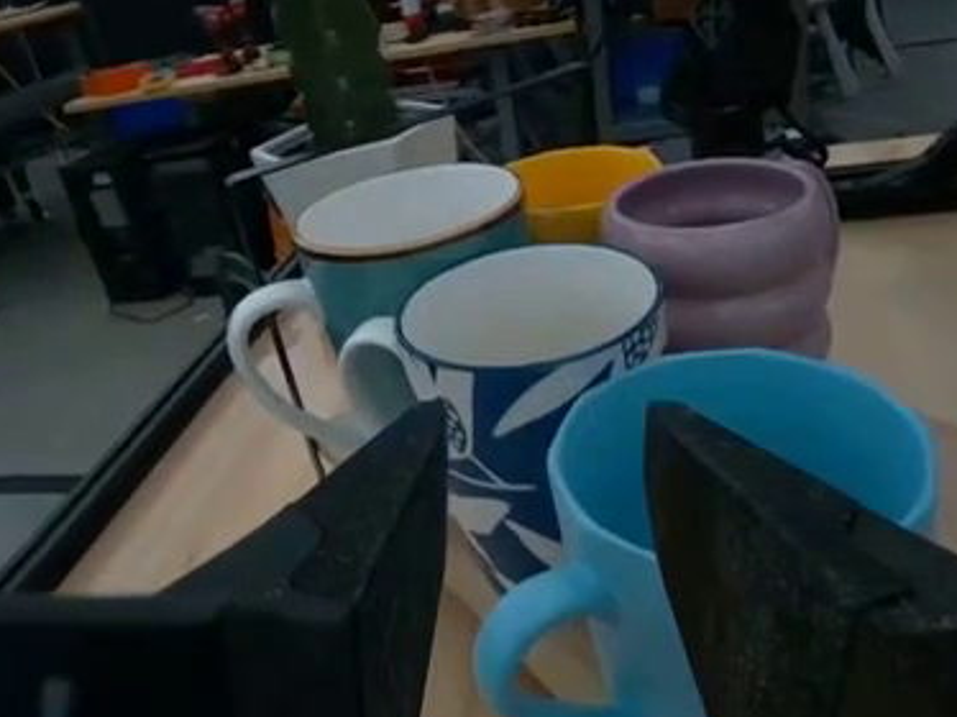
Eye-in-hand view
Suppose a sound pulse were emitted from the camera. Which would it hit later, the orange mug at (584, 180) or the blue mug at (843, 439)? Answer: the orange mug
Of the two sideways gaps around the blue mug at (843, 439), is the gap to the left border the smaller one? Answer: no
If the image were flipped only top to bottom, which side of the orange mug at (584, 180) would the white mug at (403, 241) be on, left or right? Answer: left
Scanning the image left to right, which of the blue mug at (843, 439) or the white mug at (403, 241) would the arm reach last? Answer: the blue mug
